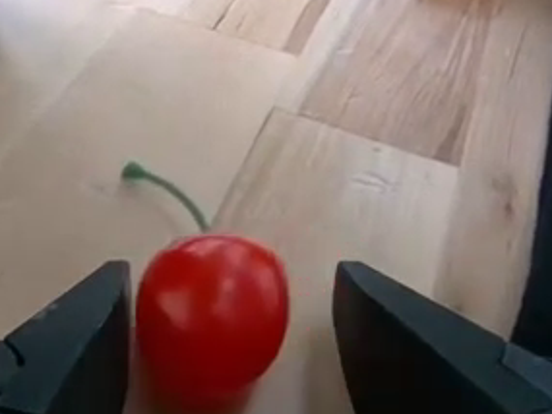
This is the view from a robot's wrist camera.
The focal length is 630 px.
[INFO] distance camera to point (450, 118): 15cm
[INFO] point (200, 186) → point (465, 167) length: 6cm
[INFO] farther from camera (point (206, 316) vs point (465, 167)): point (465, 167)
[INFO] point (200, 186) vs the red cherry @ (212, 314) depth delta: 4cm
